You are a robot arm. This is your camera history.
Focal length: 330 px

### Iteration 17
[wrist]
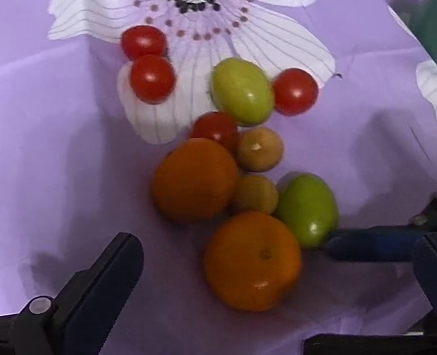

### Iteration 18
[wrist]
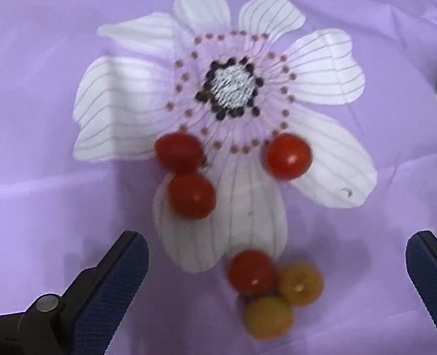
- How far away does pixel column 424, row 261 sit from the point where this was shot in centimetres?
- 8.9 cm
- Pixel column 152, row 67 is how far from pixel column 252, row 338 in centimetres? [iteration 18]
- 18.6 cm
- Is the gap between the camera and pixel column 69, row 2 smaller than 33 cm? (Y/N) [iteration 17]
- Y
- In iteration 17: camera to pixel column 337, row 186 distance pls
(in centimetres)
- 19.7 cm
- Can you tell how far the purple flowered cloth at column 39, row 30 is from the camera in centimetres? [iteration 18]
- 23.9 cm
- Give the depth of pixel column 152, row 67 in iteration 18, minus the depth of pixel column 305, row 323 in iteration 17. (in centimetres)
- 8.7 cm
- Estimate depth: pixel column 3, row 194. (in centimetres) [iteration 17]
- 14.4 cm
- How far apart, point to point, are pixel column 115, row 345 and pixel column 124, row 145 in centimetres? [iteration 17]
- 9.7 cm
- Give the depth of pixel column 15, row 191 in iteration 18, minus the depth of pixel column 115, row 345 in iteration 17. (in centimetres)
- 5.7 cm
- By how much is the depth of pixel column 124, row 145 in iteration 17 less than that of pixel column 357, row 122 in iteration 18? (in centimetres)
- 7.9 cm
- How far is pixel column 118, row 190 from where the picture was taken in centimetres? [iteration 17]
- 15.5 cm
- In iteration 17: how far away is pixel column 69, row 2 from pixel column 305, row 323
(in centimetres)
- 23.0 cm
